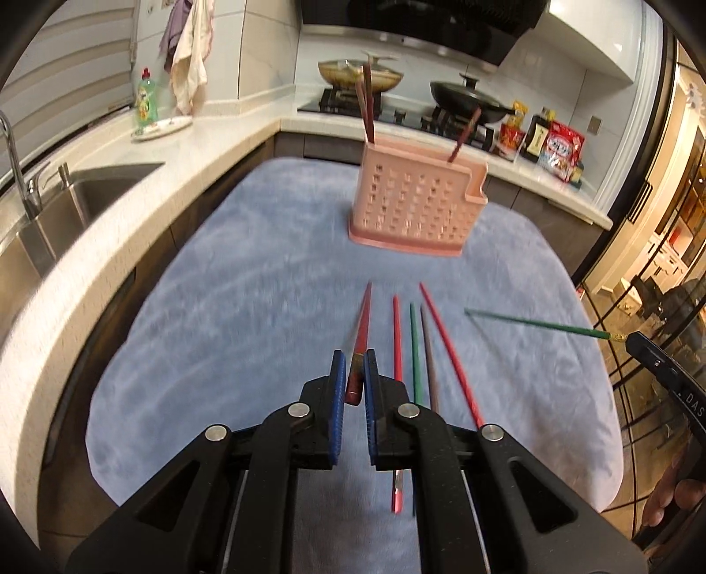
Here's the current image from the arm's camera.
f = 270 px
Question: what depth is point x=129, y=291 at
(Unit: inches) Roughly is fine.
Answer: approximately 10 in

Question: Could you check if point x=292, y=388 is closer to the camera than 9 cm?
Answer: no

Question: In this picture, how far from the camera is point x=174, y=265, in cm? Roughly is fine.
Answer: approximately 30 cm

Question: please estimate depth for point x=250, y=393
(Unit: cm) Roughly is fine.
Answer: approximately 22 cm

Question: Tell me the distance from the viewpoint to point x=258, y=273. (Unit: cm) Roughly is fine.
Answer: approximately 31 cm

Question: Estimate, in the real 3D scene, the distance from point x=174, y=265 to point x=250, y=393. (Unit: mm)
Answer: approximately 202 mm

